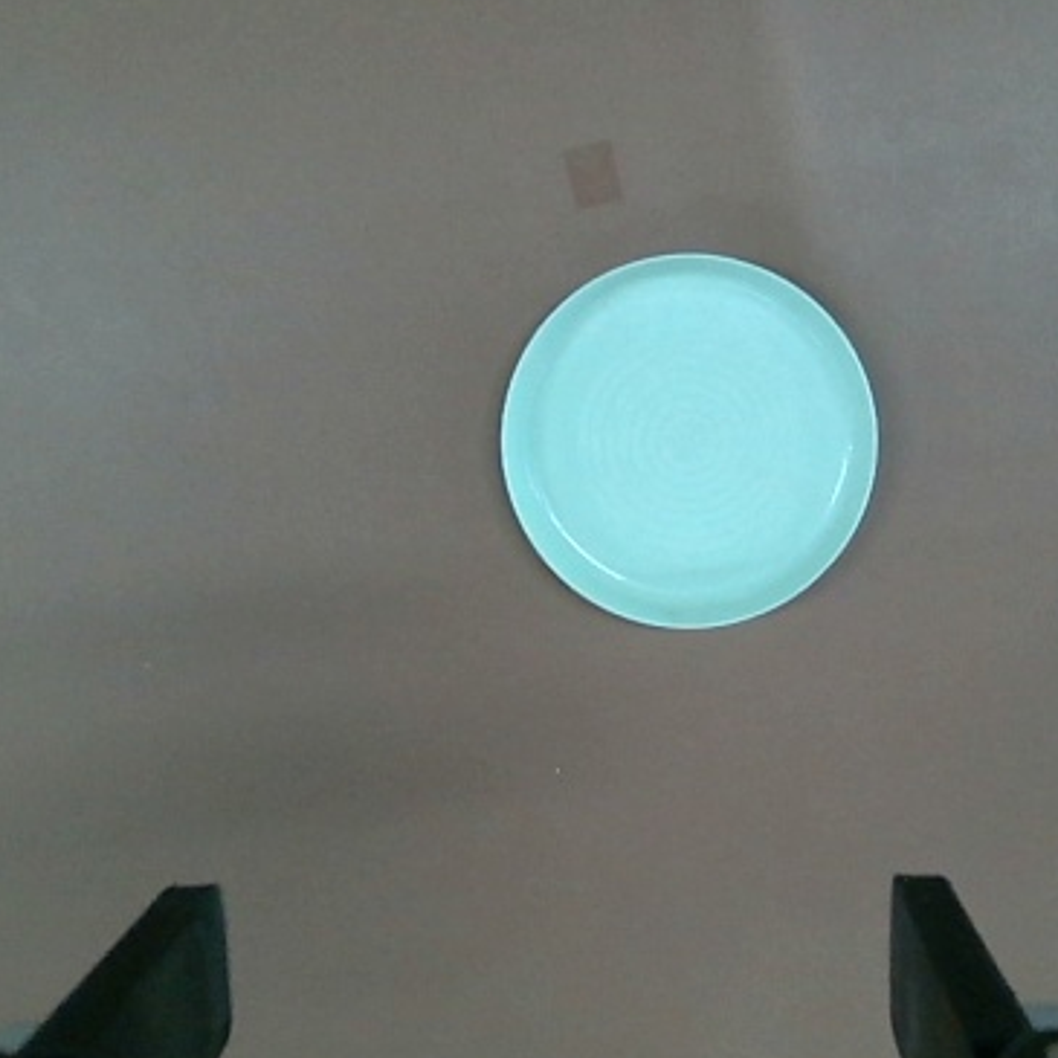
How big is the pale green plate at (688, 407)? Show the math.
Actual size ~ 18.6 cm
Edge pixels: (502, 442), (876, 442)
Size in pixels = 876 - 502 = 374 px
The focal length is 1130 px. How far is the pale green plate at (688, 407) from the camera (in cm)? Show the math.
Distance from the camera = focal length * actual size / size in pixels = 1130 * 18.6 / 374 = 56.2 cm
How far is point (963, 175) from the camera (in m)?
0.55
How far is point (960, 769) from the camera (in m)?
0.58
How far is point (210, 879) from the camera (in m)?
0.60
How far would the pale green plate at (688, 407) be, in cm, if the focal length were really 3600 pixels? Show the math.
Distance from the camera = focal length * actual size / size in pixels = 3600 * 18.6 / 374 = 179.0 cm
